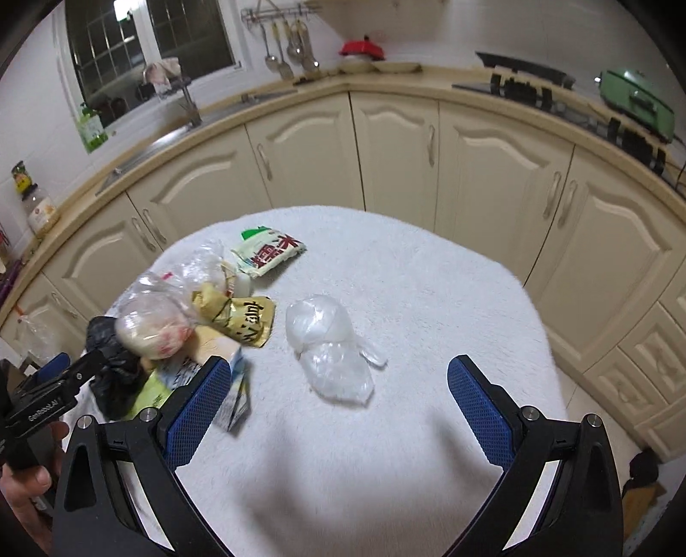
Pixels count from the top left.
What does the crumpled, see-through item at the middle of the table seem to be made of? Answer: Clear plastic
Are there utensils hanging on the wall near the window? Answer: Yes, there are.
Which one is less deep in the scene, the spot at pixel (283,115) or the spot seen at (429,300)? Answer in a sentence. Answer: Of the spot at pixel (283,115) and the spot seen at (429,300), nearest the camera position is the spot seen at (429,300).
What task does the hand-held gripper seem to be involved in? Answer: Picking up or sorting bagged items
